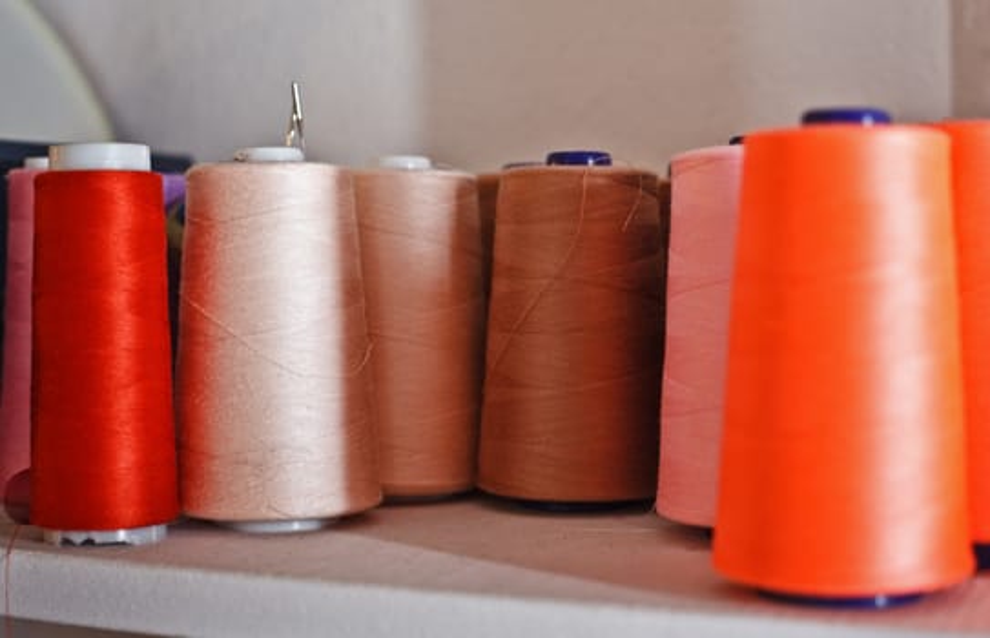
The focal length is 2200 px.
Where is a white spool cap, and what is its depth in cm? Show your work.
Position in the image: (108, 536)
Endpoints: (44, 538), (166, 535)
Apparent size = √((166 - 44)² + (538 - 535)²) = 122 px
Actual size ≈ 3.4 cm
Distance from the camera = focal length × actual size / apparent size = 2200 × 3.4 / 122 = 61.3 cm
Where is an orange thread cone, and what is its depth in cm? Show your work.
Position in the image: (843, 370)
Endpoints: (843, 596), (846, 126)
Apparent size = √((846 - 843)² + (596 - 126)²) = 470 px
Actual size ≈ 10.8 cm
Distance from the camera = focal length × actual size / apparent size = 2200 × 10.8 / 470 = 50.6 cm
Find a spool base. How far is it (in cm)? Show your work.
Position in the image: (845, 600)
Endpoints: (761, 595), (923, 596)
Apparent size = √((923 - 761)² + (596 - 595)²) = 162 px
Actual size ≈ 3.8 cm
Distance from the camera = focal length × actual size / apparent size = 2200 × 3.8 / 162 = 51.6 cm
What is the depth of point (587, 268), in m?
0.629
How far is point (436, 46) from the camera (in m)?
0.756
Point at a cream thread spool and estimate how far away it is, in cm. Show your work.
Position in the image: (263, 374)
Endpoints: (267, 148), (281, 531)
Apparent size = √((281 - 267)² + (531 - 148)²) = 383 px
Actual size ≈ 10.6 cm
Distance from the camera = focal length × actual size / apparent size = 2200 × 10.6 / 383 = 60.9 cm
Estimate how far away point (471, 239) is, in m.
0.667
